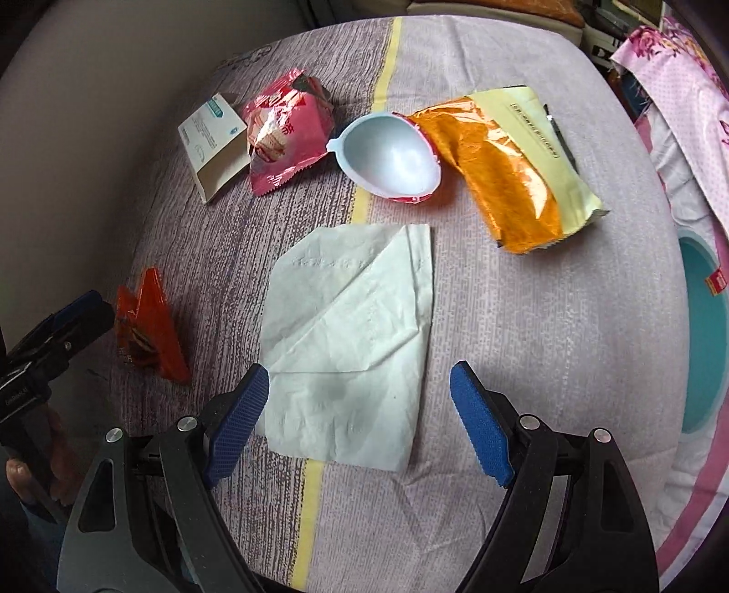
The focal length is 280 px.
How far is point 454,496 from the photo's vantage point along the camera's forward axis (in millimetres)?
111

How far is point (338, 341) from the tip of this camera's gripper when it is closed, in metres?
0.024

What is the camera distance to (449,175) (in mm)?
157

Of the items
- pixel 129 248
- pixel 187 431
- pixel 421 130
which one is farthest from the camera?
pixel 129 248

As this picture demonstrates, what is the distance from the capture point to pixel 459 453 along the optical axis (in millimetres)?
118

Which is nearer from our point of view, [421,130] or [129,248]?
[421,130]

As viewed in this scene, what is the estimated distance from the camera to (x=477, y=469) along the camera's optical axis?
113mm

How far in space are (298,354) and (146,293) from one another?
117mm

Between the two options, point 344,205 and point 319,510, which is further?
point 344,205

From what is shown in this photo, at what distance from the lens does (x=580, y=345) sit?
0.114 meters

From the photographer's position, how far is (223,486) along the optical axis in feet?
0.466

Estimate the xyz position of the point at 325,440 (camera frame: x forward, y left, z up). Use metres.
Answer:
(0.134, 0.018, -0.078)

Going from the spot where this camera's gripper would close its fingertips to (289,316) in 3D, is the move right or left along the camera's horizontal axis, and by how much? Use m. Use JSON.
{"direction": "left", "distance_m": 0.042}

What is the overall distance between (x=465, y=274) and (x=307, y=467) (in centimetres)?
13.7

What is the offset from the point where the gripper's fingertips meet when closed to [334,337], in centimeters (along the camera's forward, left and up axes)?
(1.9, 1.5, 1.3)

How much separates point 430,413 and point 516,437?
0.209 ft

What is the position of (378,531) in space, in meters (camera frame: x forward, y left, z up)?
(0.114, -0.010, -0.132)

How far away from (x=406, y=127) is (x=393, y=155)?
2.0cm

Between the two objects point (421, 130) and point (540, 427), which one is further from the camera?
point (421, 130)

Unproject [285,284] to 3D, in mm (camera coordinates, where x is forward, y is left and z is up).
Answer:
(165, 45, 6)

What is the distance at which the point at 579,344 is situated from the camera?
11.5 centimetres

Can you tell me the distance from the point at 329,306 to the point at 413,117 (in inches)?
5.37

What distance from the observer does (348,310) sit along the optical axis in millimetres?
151

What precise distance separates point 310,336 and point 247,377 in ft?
0.180

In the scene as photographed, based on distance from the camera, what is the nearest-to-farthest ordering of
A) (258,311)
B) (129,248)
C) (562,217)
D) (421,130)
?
(562,217)
(421,130)
(258,311)
(129,248)

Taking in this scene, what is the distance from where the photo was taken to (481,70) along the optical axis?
17.5cm

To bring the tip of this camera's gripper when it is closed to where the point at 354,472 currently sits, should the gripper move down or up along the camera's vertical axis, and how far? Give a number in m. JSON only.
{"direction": "down", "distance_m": 0.058}
